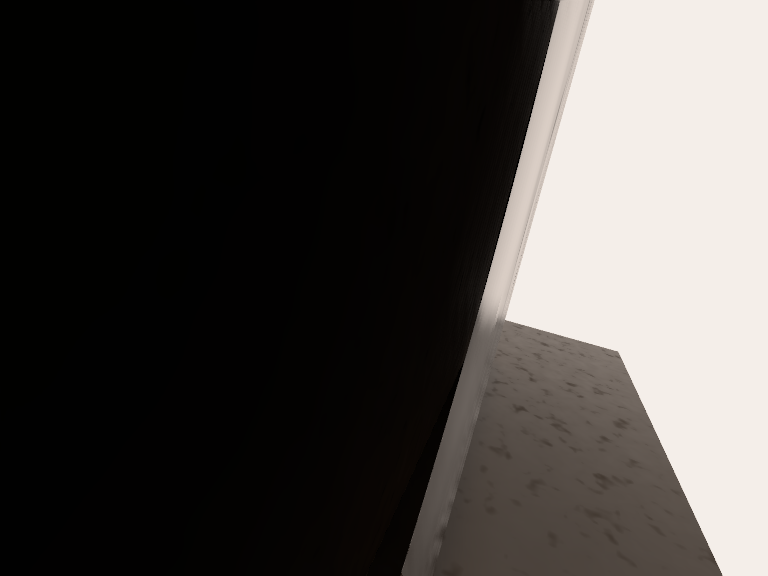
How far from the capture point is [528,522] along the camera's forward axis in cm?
78.0

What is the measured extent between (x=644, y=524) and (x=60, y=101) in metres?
1.007

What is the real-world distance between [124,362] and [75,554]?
0.048 meters

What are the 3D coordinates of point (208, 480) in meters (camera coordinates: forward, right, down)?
(0.167, -0.061, 0.067)

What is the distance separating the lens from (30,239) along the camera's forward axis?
0.085 m

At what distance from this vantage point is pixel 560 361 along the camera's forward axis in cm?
155.3

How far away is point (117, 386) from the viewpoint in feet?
0.374

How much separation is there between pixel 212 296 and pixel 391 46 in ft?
0.486

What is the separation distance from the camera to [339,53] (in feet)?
0.573

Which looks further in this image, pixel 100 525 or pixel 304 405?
pixel 304 405

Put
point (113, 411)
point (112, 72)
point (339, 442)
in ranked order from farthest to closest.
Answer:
point (339, 442) → point (113, 411) → point (112, 72)

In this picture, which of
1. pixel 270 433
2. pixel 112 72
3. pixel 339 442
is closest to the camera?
pixel 112 72

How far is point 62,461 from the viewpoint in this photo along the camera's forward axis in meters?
0.104

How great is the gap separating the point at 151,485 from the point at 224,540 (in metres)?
0.071

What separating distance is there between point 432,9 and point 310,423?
232mm

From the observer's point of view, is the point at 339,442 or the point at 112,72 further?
the point at 339,442

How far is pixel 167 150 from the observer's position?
0.109 m

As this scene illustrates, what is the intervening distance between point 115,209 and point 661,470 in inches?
46.94

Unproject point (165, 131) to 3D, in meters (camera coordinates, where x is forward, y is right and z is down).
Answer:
(0.107, -0.048, -0.035)

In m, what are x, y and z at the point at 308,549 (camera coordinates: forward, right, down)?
(0.318, -0.050, 0.172)

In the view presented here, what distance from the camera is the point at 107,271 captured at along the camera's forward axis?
102mm

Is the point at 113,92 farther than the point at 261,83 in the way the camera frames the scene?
No

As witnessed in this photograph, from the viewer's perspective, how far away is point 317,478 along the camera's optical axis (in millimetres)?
293
